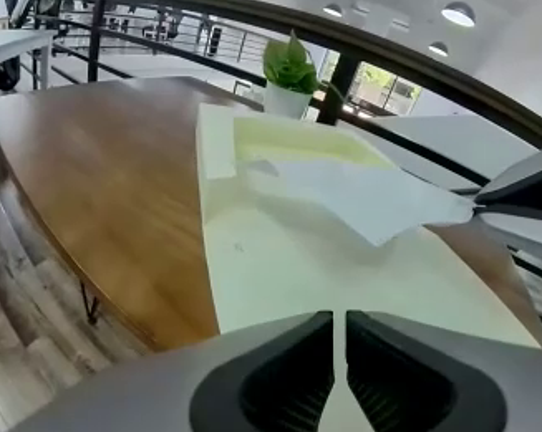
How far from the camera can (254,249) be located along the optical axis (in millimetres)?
248

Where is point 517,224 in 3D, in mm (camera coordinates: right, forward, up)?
(157, 112, -9)

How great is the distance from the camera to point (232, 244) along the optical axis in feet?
0.81

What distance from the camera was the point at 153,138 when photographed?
39.0 cm

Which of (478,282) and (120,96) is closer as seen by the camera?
(478,282)

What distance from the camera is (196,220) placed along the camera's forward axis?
26.8 centimetres

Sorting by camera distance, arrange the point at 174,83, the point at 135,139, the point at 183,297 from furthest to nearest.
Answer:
1. the point at 174,83
2. the point at 135,139
3. the point at 183,297

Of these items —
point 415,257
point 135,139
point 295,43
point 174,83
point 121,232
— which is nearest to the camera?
point 121,232

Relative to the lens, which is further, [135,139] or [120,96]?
[120,96]

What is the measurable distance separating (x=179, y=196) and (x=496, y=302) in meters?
0.41

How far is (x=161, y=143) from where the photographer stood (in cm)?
38.5

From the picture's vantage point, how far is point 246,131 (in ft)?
1.36

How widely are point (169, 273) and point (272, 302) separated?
87 millimetres

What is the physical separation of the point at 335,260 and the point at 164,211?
0.19m

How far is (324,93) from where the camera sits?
0.66 meters

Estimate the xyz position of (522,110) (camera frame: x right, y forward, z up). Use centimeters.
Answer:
(58.6, 36.9, 25.2)

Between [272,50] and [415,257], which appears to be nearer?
[415,257]

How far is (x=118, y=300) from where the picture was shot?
0.18 metres

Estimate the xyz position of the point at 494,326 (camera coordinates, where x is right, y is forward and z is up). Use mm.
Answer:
(238, 197, -134)

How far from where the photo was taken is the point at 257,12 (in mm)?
614

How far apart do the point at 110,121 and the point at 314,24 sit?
0.54 m

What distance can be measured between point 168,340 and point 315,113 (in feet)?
2.22

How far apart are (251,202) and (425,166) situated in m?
0.58
